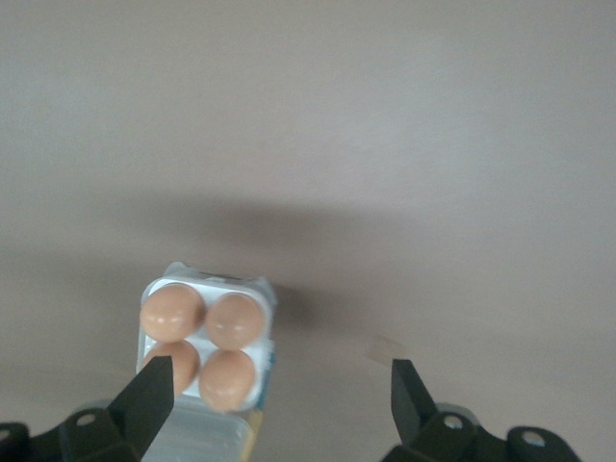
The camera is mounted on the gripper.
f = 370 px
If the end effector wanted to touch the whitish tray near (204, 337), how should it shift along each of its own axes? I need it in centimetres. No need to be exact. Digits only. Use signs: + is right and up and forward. [-7, -4, 12]
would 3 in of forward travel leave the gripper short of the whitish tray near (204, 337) yes
